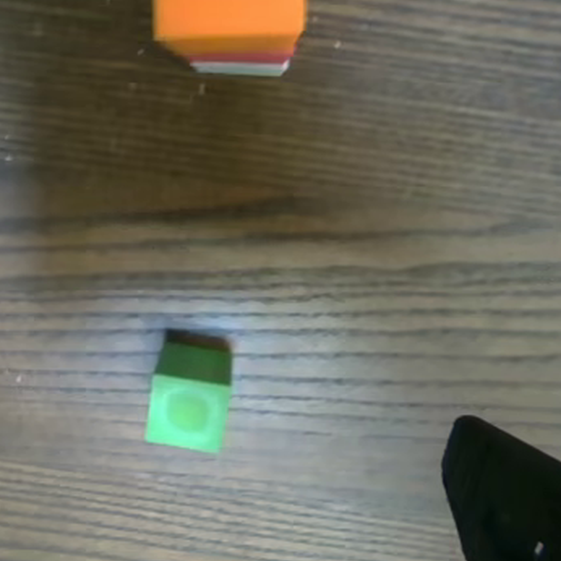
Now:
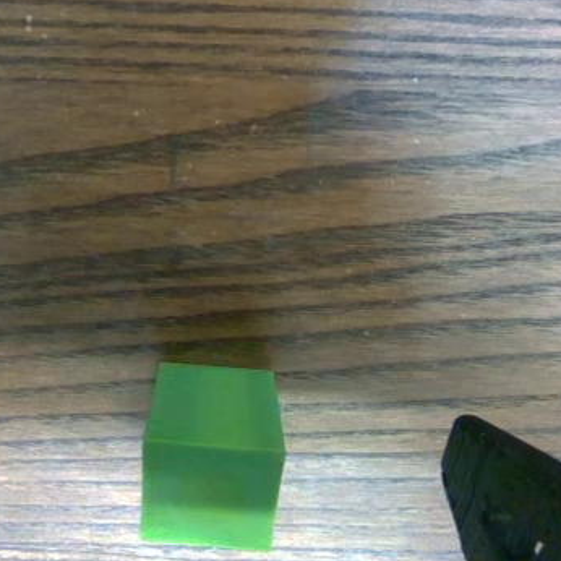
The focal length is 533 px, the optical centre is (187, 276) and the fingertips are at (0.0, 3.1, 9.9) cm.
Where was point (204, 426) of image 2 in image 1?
[189, 372]
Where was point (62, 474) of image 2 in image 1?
[93, 413]
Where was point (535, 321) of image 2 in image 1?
[387, 333]
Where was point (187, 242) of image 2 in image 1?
[186, 269]
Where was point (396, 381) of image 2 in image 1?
[306, 365]
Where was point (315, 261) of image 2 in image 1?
[259, 286]
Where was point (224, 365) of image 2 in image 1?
[203, 346]
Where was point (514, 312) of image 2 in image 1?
[375, 326]
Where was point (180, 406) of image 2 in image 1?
[175, 363]
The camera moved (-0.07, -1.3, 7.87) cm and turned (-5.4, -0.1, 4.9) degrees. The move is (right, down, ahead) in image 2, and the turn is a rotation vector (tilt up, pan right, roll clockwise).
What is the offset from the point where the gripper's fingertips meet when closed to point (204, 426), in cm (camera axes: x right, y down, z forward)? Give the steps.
Match in image 1: (189, 372)
Lens distortion: small
Without the rotation = (189, 372) rotated by (5.4, 0.1, -4.9) degrees = (196, 320)
Disparity in y = 320 − 426 = -106 px
Pixels from centre = 320 − 276 = 44 px
Depth = (focal length × move down − pixels from centre × move ahead) / disparity = (533 × (-1.3) − 44 × 7.87) / (-106) = (-692.9 − 346.28) / (-106) = -1039.18 / (-106) = 9.8 cm
Right of the camera = (x − centre x) × depth / focal length = (204 − 187) × 9.8 / 533 = 0.3 cm
Down from the camera = (y − centre y) × depth / focal length = (426 − 276) × 9.8 / 533 = 2.8 cm
Offset = (right, down, depth) − fingertips = (0.3, 2.8, 9.8) − (0.0, 3.1, 9.9) = (0.3, -0.3, -0.1) cm
Would the fingertips close on that exact spot? yes
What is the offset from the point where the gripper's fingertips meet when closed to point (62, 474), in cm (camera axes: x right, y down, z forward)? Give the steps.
Match in image 1: (93, 413)
Lens distortion: small
Without the rotation = (93, 413) rotated by (5.4, 0.1, -4.9) degrees = (106, 368)
Disparity in y = 368 − 474 = -106 px
Pixels from centre = 368 − 276 = 92 px
Depth = (focal length × move down − pixels from centre × move ahead) / disparity = (533 × (-1.3) − 92 × 7.87) / (-106) = (-692.9 − 724.04) / (-106) = -1416.94 / (-106) = 13.4 cm
Right of the camera = (x − centre x) × depth / focal length = (62 − 187) × 13.4 / 533 = -3.1 cm
Down from the camera = (y − centre y) × depth / focal length = (474 − 276) × 13.4 / 533 = 5.0 cm
Offset = (right, down, depth) − fingertips = (-3.1, 5.0, 13.4) − (0.0, 3.1, 9.9) = (-3.1, 1.9, 3.5) cm
Would the fingertips close on that exact spot? no
